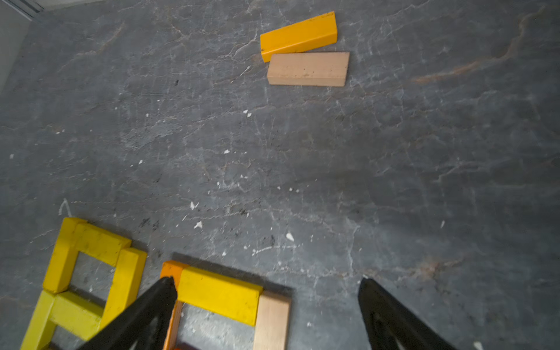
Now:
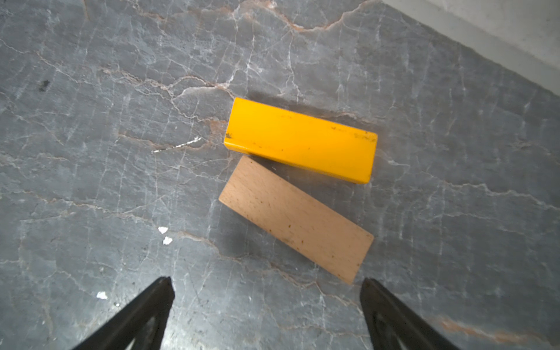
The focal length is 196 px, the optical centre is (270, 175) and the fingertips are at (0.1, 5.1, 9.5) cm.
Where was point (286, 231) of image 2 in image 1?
[303, 71]
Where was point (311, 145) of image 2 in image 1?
[302, 32]
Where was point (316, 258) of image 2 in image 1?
[323, 76]
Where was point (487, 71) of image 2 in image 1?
out of view
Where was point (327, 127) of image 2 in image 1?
[307, 21]
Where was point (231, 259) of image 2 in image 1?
[283, 107]
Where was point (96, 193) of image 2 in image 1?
[210, 111]
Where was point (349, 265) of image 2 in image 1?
[341, 69]
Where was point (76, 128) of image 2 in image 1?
[194, 91]
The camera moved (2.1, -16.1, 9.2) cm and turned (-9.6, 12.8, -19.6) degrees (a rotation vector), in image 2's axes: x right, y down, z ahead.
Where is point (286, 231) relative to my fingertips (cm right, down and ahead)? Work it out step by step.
Match in image 1: (303, 71)
Lens distortion: small, but non-square pixels can throw off triangulation
Depth ≈ 11.2 cm
Right of the camera ≈ 1.0 cm
Down from the camera ≈ 3.0 cm
Offset = (right, down, depth) - fingertips = (1.0, 3.0, 11.2) - (0.1, 5.1, 9.5) = (0.9, -2.1, 1.7) cm
Would closing now pinch that exact spot? no
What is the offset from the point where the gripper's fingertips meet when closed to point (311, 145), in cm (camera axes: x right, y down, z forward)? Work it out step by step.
Match in image 1: (302, 32)
Lens distortion: small, but non-square pixels can throw off triangulation
Depth ≈ 11.6 cm
Right of the camera = (x - centre x) · depth / focal length = (311 - 270) · 11.6 / 196 = 2.4 cm
Down from the camera = (y - centre y) · depth / focal length = (145 - 175) · 11.6 / 196 = -1.8 cm
Offset = (right, down, depth) - fingertips = (2.4, -1.8, 11.6) - (0.1, 5.1, 9.5) = (2.3, -6.9, 2.1) cm
Would closing now pinch that exact spot? no
